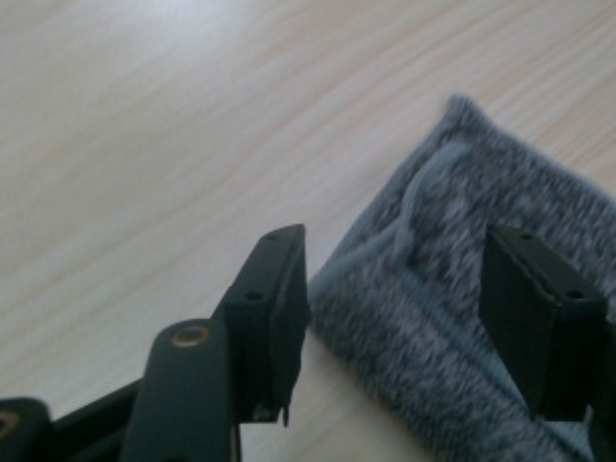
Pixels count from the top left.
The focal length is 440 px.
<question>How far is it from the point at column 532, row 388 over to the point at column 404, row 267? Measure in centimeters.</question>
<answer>7.8</answer>
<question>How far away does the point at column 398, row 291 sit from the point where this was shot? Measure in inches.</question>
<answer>5.5</answer>
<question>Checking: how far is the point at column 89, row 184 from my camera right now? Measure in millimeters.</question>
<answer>178</answer>
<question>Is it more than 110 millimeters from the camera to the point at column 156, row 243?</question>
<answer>yes</answer>
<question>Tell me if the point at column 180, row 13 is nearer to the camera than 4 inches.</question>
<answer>no</answer>
